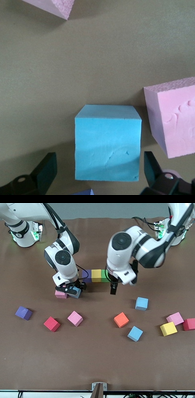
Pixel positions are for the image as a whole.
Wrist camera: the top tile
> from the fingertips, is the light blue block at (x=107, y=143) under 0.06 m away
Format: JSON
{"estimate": true}
